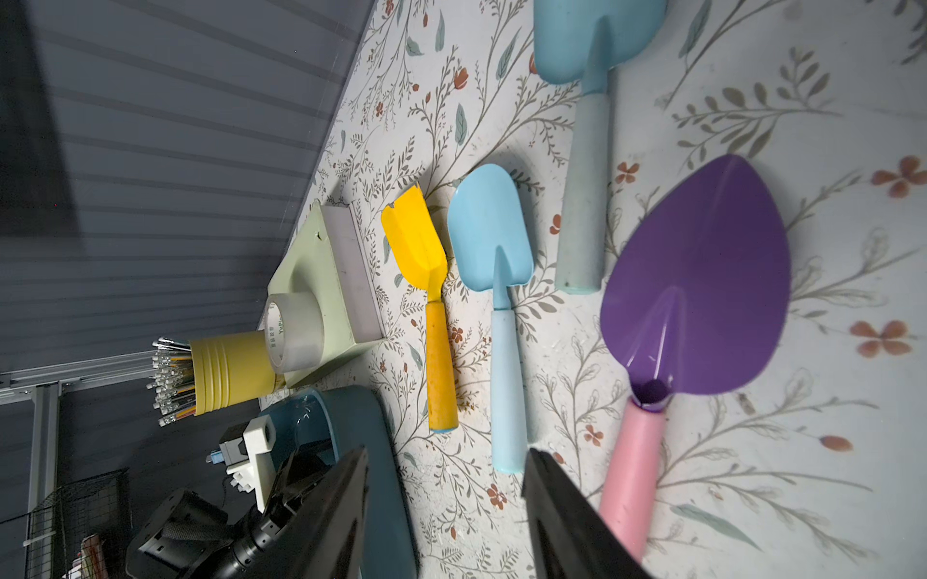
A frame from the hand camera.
Operator: If the purple shovel at (696, 292) and the light blue shovel at (487, 230) were towed in a line straight toward the camera, would the purple shovel at (696, 292) be in front?
[A] no [B] yes
Robot: B
Operator: Approaching the purple shovel at (696, 292) to sweep it apart from the yellow shovel at (416, 248): come at it from the left or right, in camera terms?
[A] right [B] left
Robot: B
Operator: Was the camera aimed too far left to have the purple shovel at (696, 292) centred?
[A] no [B] yes
Robot: B
Operator: Would the light blue shovel at (487, 230) need a longer hook than the purple shovel at (696, 292) to pull it in to the camera?
[A] yes [B] no
Robot: A
